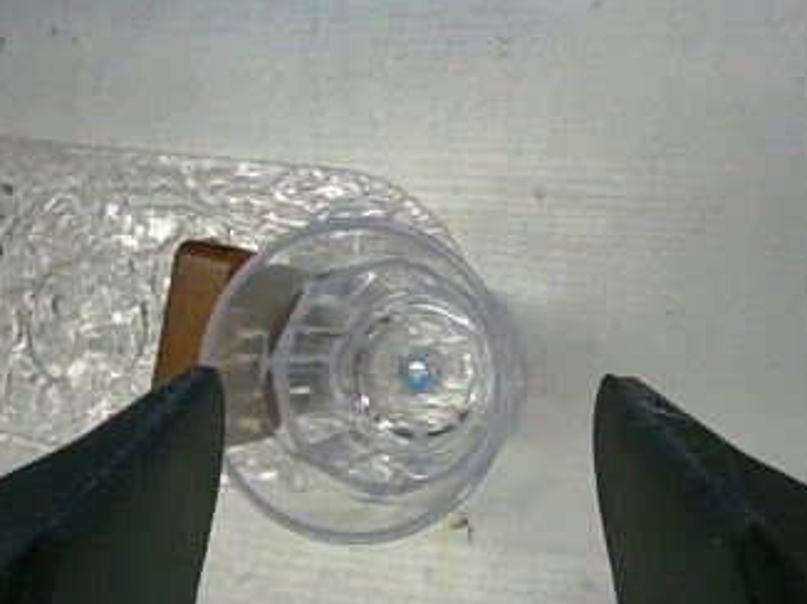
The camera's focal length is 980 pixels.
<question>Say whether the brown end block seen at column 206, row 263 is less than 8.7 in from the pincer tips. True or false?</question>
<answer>true</answer>
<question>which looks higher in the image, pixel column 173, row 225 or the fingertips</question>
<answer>pixel column 173, row 225</answer>
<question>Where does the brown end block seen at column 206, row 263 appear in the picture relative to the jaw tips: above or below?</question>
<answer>above</answer>
